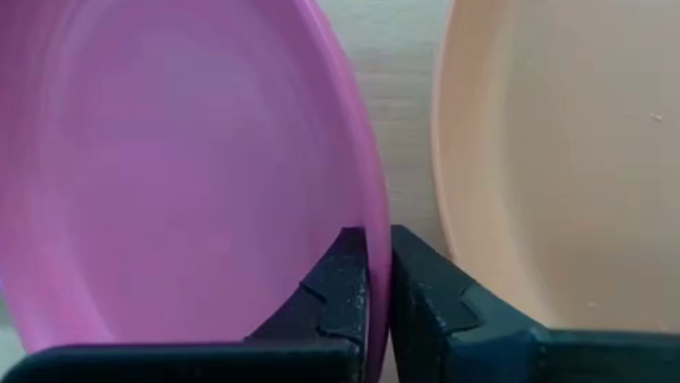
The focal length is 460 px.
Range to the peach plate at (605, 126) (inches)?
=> 4.5 in
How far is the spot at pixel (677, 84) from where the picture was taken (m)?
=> 0.107 m
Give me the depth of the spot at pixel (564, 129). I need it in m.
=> 0.117 m
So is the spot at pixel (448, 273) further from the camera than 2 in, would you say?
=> yes
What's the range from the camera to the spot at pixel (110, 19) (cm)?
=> 15.9 cm
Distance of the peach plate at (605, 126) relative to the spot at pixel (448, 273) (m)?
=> 0.065 m
